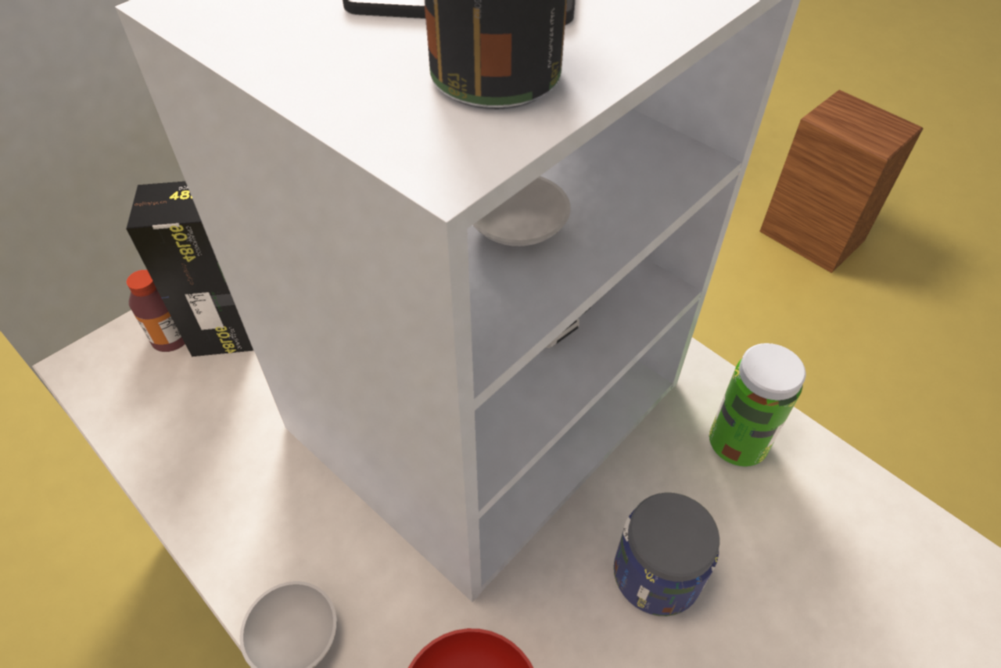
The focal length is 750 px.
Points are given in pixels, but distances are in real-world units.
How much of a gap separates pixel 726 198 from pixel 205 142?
42.8 centimetres

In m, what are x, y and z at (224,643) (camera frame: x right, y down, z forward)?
(-0.584, 0.655, 1.594)

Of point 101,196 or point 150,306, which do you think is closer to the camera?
point 150,306

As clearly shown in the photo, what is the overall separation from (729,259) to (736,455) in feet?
5.344

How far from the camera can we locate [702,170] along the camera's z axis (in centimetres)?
62.3

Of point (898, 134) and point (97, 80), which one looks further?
point (898, 134)

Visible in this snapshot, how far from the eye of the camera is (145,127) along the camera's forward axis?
1115 mm

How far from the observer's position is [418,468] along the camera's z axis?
1.958 ft

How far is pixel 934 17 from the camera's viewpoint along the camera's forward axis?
10.721 feet

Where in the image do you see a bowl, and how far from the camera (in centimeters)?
(528, 215), 58.2 centimeters

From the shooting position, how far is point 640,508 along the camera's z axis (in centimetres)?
68.6

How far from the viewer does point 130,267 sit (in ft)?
4.045

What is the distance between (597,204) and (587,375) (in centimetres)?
16.7

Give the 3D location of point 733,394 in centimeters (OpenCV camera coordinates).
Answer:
(23.4, 6.1, 75.6)

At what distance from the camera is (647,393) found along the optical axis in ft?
2.848

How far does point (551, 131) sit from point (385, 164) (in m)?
0.088

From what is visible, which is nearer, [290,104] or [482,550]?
[290,104]

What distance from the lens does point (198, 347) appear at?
0.903 m
